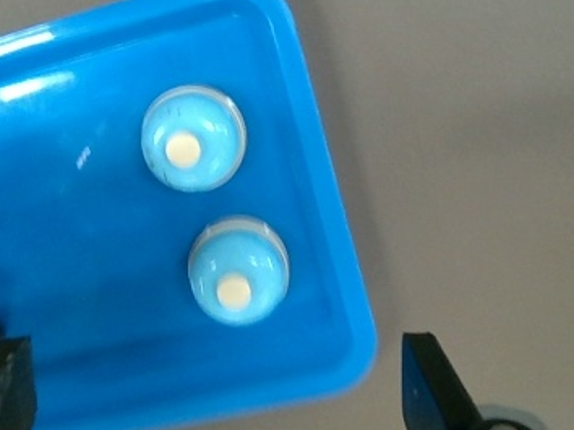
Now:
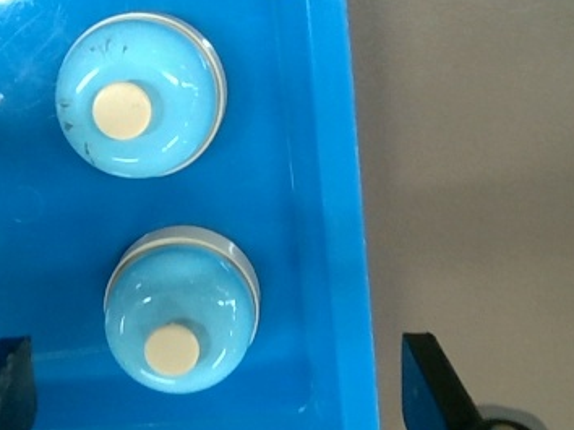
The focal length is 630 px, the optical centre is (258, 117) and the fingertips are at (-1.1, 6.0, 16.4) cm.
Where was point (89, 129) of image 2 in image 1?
[166, 164]
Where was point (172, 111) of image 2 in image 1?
[212, 146]
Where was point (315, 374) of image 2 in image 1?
[331, 306]
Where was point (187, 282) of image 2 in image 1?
[237, 251]
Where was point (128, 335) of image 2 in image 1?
[206, 288]
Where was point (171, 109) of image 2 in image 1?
[211, 146]
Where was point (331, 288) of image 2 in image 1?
[328, 244]
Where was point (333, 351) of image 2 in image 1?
[337, 286]
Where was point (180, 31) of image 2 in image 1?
[212, 96]
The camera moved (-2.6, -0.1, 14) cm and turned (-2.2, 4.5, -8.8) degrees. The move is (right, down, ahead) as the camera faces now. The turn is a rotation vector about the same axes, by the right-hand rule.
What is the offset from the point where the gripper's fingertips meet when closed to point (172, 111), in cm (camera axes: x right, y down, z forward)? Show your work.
In image 1: (212, 146)
Lens distortion: small
Corrected for the turn = (212, 146) rotated by (2.2, -4.5, 8.8) degrees = (160, 111)
Disparity in x = 160 - 172 = -12 px
Pixels from centre = 160 - 258 = -98 px
Depth = (focal length · move right - pixels from centre · move ahead) / disparity = (630 · (-2.6) - (-98) · 14) / (-12) = (-1638 - (-1372)) / (-12) = -266 / (-12) = 22.2 cm
Right of the camera = (x - centre x) · depth / focal length = (172 - 258) · 22.2 / 630 = -3.0 cm
Down from the camera = (y - centre y) · depth / focal length = (111 - 117) · 22.2 / 630 = -0.2 cm
Offset = (right, down, depth) - fingertips = (-3.0, -0.2, 22.2) - (-1.1, 6.0, 16.4) = (-1.9, -6.2, 5.8) cm
Between the fingers? no
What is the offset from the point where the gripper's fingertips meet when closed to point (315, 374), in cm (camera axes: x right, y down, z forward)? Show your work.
In image 1: (331, 306)
Lens distortion: small
Corrected for the turn = (331, 306) rotated by (2.2, -4.5, 8.8) degrees = (253, 284)
Disparity in y = 284 - 374 = -90 px
Pixels from centre = 284 - 117 = 167 px
Depth = (focal length · move down - pixels from centre · move ahead) / disparity = (630 · (-0.1) - 167 · 14) / (-90) = (-63 - 2338) / (-90) = -2401 / (-90) = 26.7 cm
Right of the camera = (x - centre x) · depth / focal length = (315 - 258) · 26.7 / 630 = 2.4 cm
Down from the camera = (y - centre y) · depth / focal length = (374 - 117) · 26.7 / 630 = 10.9 cm
Offset = (right, down, depth) - fingertips = (2.4, 10.9, 26.7) - (-1.1, 6.0, 16.4) = (3.5, 4.9, 10.3) cm
Between the fingers? no
